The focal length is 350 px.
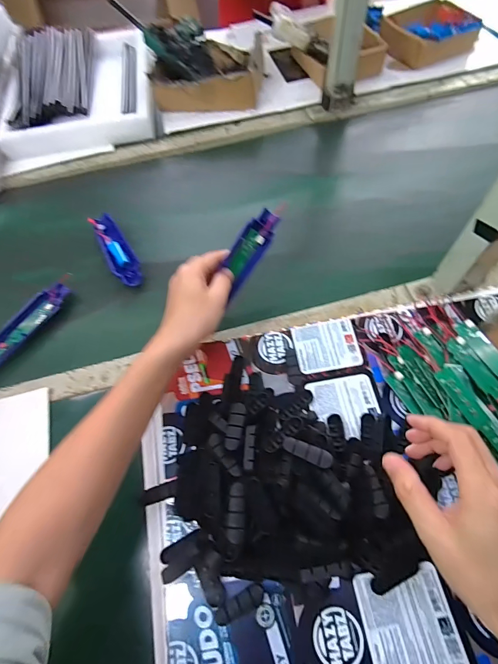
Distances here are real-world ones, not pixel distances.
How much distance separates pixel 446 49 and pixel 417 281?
63.0 centimetres

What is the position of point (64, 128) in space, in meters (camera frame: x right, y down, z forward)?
(-0.372, -0.411, 0.700)

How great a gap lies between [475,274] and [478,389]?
0.483ft

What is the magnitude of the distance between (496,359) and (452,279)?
0.376ft

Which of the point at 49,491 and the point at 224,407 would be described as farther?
the point at 224,407

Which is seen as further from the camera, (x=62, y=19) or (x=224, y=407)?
(x=62, y=19)

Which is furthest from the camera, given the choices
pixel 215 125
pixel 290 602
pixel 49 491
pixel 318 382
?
pixel 215 125

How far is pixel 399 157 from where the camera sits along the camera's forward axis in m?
0.642

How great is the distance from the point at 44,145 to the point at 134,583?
772 mm

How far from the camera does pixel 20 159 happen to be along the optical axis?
0.691m

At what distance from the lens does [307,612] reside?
0.338m

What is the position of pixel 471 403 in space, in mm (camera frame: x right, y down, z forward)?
(238, 76, 381)

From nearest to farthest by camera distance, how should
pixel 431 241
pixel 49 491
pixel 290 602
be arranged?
pixel 49 491 → pixel 290 602 → pixel 431 241

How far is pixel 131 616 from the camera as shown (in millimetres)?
365

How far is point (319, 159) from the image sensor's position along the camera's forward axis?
67.8cm

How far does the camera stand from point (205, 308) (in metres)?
0.370

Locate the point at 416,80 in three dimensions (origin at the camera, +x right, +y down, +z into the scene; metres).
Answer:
(0.349, -0.526, 0.712)

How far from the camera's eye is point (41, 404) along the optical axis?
451 mm

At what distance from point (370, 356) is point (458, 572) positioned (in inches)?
9.30

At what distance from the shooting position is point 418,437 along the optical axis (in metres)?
0.326

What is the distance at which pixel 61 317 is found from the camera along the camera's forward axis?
524mm

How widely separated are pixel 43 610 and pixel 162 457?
0.164m
